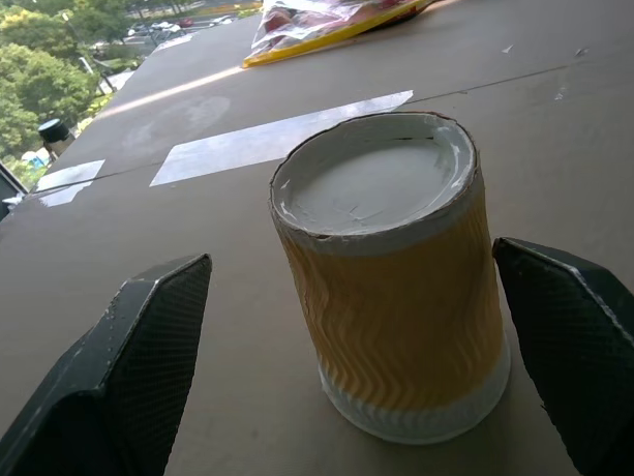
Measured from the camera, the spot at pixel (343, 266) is 9.0 cm away.
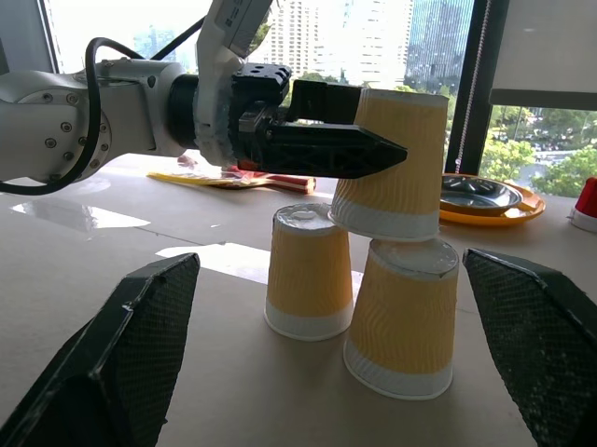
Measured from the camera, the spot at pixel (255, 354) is 25.3 cm away.
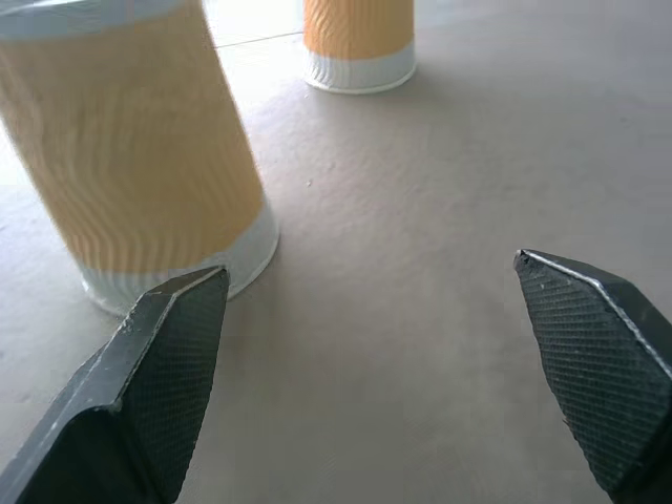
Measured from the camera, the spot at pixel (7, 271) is 14.4 cm away.
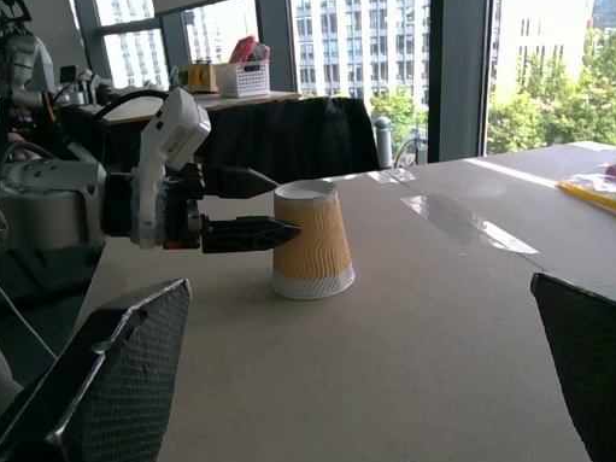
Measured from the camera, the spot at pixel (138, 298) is 8.6 cm away.
